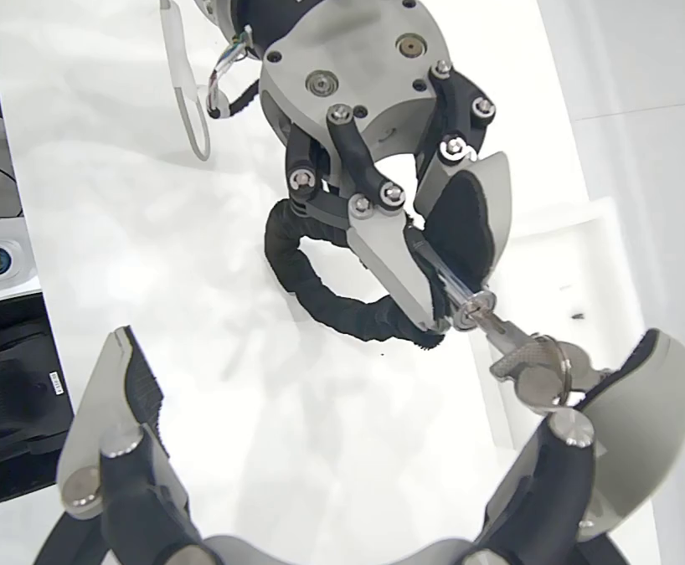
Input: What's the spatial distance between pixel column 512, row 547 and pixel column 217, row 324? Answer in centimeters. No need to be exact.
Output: Straight line: 37 cm.
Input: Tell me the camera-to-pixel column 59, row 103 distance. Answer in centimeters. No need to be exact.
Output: About 39 cm.
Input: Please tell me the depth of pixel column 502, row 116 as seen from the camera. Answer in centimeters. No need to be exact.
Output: Around 45 cm.
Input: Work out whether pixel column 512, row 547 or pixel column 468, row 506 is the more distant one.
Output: I'd go with pixel column 468, row 506.
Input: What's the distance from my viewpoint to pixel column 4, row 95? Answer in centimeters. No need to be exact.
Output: That's 38 cm.
